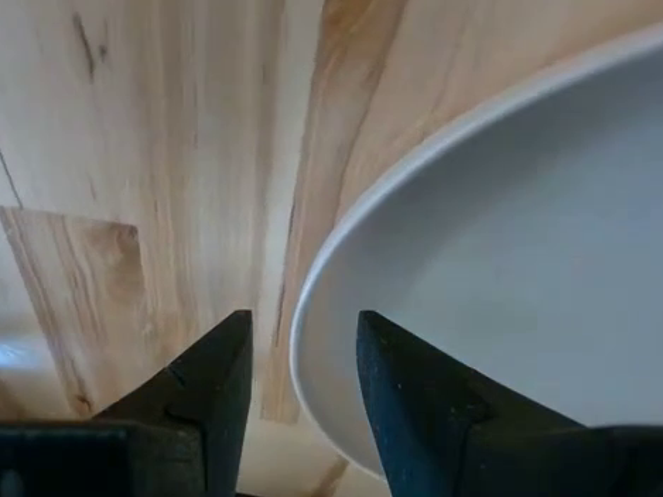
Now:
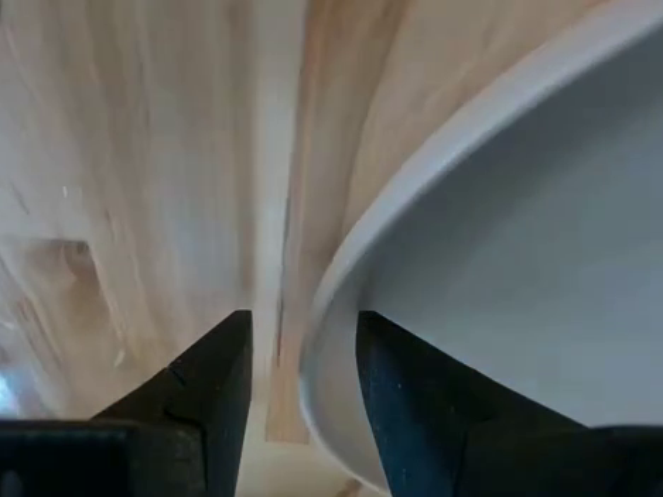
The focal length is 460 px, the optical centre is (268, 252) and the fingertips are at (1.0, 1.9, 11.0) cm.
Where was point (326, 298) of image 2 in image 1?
[317, 282]
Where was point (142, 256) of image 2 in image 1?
[177, 242]
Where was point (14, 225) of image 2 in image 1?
[84, 208]
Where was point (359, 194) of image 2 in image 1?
[345, 202]
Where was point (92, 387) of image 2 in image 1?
[119, 354]
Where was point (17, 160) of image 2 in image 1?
[96, 159]
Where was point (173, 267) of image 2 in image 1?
[200, 253]
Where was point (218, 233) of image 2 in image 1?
[238, 228]
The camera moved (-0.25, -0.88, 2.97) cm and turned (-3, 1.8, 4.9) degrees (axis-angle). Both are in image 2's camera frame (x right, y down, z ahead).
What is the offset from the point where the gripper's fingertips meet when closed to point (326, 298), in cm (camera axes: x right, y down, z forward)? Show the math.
Same point in image 1: (317, 282)
Lens distortion: small
Without the rotation = (317, 282) rotated by (3, -1.8, -4.9) degrees = (304, 254)
Parallax in y = 254 - 298 = -44 px
Pixels from centre = 254 - 252 = 2 px
Depth = (focal length · move down - pixels from centre · move ahead) / parallax = (460 · (-0.88) - 2 · 2.97) / (-44) = (-404.8 - 5.94) / (-44) = -410.74 / (-44) = 9.3 cm
Right of the camera = (x - centre x) · depth / focal length = (326 - 268) · 9.3 / 460 = 1.2 cm
Down from the camera = (y - centre y) · depth / focal length = (298 - 252) · 9.3 / 460 = 0.9 cm
Offset = (right, down, depth) - fingertips = (1.2, 0.9, 9.3) - (1.0, 1.9, 11.0) = (0.2, -1.0, -1.7) cm
If I closed now, would that point be between the fingertips? maybe
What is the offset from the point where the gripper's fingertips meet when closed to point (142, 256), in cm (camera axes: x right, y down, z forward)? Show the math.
Same point in image 1: (177, 242)
Lens distortion: small
Without the rotation = (177, 242) rotated by (3, -1.8, -4.9) degrees = (160, 226)
Parallax in y = 226 - 256 = -30 px
Pixels from centre = 226 - 252 = -26 px
Depth = (focal length · move down - pixels from centre · move ahead) / parallax = (460 · (-0.88) - (-26) · 2.97) / (-30) = (-404.8 - (-77.22)) / (-30) = -327.58 / (-30) = 10.9 cm
Right of the camera = (x - centre x) · depth / focal length = (142 - 268) · 10.9 / 460 = -3.0 cm
Down from the camera = (y - centre y) · depth / focal length = (256 - 252) · 10.9 / 460 = 0.1 cm
Offset = (right, down, depth) - fingertips = (-3.0, 0.1, 10.9) - (1.0, 1.9, 11.0) = (-4.0, -1.8, -0.1) cm
If I closed now, would that point be between the fingertips? maybe
